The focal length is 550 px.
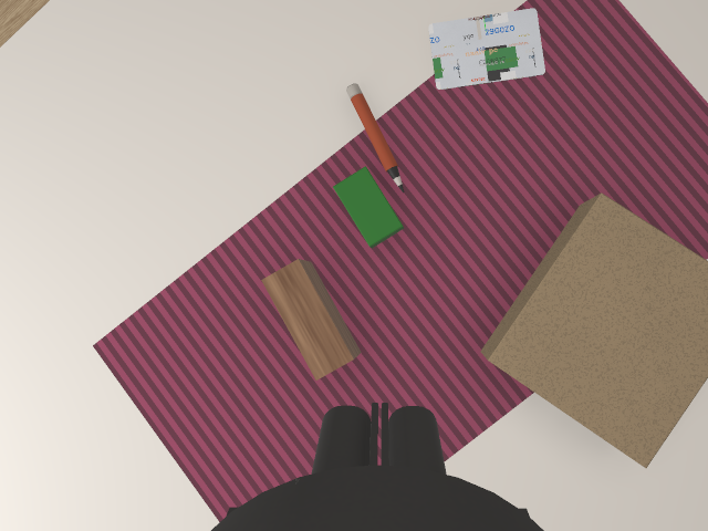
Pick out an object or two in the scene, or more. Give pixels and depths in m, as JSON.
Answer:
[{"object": "pen", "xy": [374, 133], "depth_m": 0.426}, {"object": "card", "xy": [487, 49], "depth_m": 0.427}, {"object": "block", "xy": [368, 207], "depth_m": 0.417}, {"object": "box", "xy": [621, 326], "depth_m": 0.353}]

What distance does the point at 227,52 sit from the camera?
0.457m

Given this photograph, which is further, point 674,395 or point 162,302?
point 162,302

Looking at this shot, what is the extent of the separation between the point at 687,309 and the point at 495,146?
0.181 meters

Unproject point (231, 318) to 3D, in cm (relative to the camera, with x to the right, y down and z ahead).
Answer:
(-9.7, 4.2, 44.6)

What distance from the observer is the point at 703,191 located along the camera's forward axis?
40.0cm

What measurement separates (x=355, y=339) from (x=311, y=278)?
65mm

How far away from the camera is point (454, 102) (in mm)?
429

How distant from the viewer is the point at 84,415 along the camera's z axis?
0.459 meters

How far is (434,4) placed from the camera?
435 millimetres

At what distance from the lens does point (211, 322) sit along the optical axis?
1.470 ft

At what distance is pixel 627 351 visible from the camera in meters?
0.352

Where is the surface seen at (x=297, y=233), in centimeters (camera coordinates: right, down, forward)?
(-4.5, -2.5, 44.2)

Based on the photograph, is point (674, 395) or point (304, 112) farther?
point (304, 112)

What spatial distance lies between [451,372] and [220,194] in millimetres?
233

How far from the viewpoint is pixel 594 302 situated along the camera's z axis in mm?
356

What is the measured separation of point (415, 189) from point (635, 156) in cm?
17.1

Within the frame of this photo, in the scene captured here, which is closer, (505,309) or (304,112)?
(505,309)
